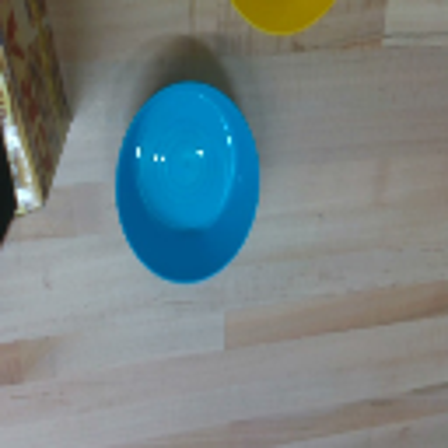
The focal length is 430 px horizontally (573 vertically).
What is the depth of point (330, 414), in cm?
52.8
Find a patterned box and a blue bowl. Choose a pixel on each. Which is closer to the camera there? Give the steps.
Patterned box: pixel (33, 96), depth ≈ 27.6 cm
Blue bowl: pixel (187, 183), depth ≈ 40.7 cm
Comparison: 27.6 < 40.7
Closer to the camera: patterned box
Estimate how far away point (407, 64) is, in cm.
41.8
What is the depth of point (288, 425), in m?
0.519
